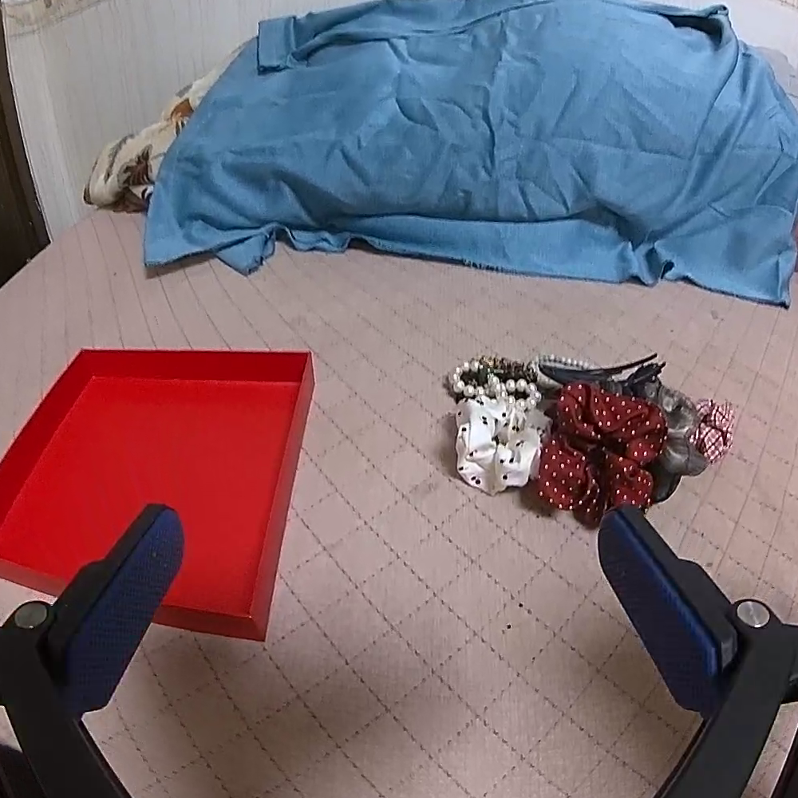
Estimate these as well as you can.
Depth to the red tray, please. Answer in cm. Return JSON.
Answer:
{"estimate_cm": 36.6}
Is the white scrunchie's width bigger than 2 cm? Return JSON.
Answer:
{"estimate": true}
So which is further, the white scrunchie or the blue blanket? Return JSON.
Answer:
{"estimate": "blue blanket"}
